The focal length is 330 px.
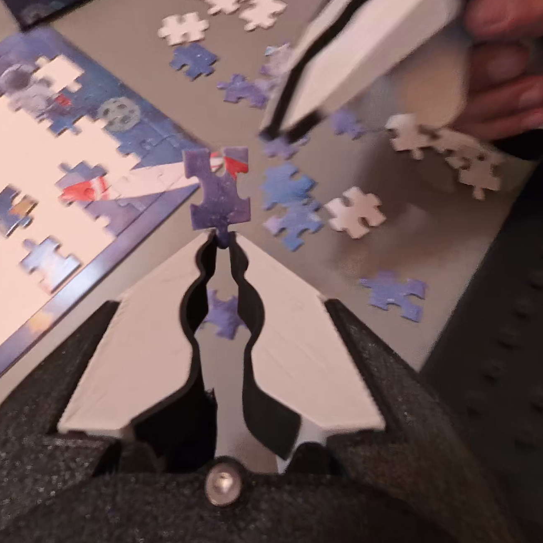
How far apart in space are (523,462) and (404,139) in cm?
21.2

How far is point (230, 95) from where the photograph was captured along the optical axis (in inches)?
10.21

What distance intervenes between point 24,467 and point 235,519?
0.120 ft

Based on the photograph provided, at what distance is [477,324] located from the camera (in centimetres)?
21.5

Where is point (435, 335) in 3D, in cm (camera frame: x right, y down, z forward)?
(9.9, 3.9, 22.5)

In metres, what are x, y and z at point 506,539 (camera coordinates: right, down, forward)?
(0.034, 0.039, 0.055)

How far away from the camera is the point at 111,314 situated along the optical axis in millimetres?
85

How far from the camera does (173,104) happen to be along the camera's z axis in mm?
251

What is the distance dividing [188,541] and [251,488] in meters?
0.011

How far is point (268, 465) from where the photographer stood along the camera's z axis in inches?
7.45

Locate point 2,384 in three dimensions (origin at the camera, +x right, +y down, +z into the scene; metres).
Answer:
(-0.160, 0.067, 0.178)

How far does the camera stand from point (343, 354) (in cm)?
8.2

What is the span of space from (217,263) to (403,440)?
0.556 ft

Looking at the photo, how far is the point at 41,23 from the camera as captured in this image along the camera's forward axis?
0.259m

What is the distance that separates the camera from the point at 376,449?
64mm

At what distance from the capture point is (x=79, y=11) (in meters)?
0.268

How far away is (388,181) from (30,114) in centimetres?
27.3
